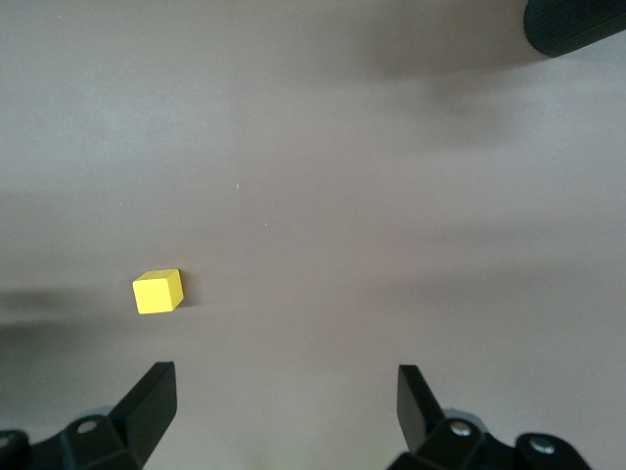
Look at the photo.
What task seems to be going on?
Probably picking up a yellow cube.

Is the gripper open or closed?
The gripper is open.

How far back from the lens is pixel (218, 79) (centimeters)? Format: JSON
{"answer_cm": 51.3}

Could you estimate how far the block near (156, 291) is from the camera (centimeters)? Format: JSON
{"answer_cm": 51.9}

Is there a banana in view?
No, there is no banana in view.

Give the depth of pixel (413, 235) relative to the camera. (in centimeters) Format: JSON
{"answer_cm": 55.6}

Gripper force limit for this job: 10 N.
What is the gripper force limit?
The gripper force limit is 10 N.

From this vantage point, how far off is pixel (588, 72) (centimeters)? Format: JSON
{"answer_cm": 51.1}

